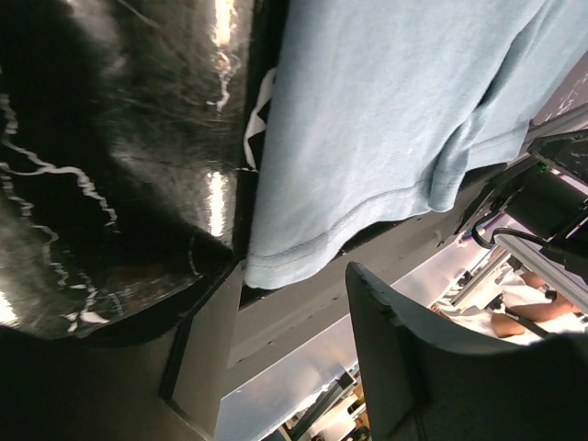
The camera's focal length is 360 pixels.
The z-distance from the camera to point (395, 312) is 9.2 cm.
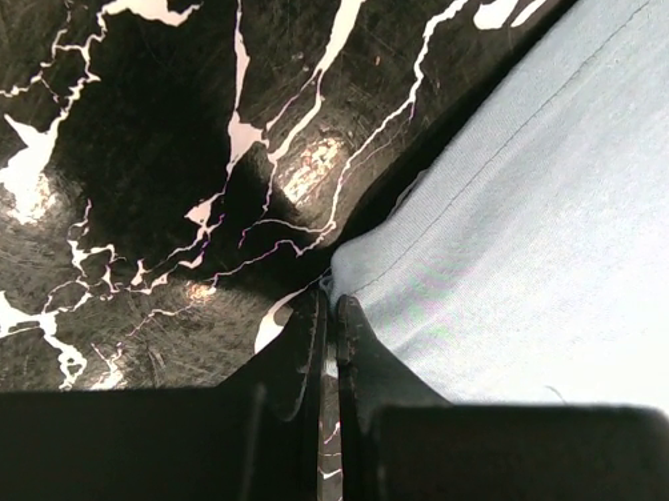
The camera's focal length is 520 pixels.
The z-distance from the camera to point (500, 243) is 17.2 cm.
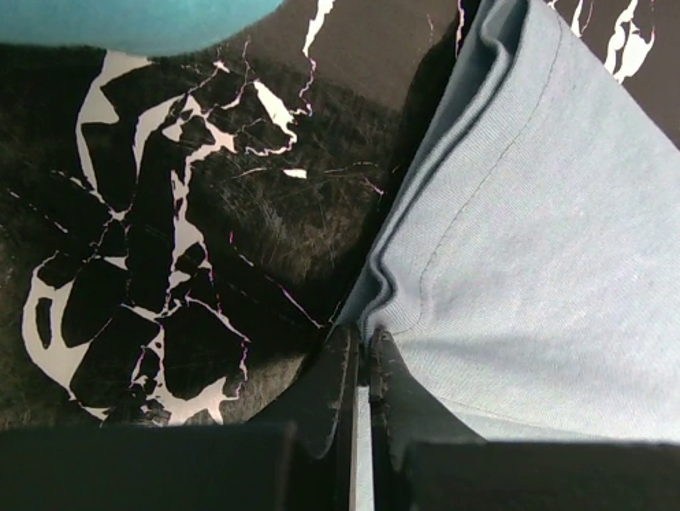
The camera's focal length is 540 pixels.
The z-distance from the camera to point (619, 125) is 18.1 cm.
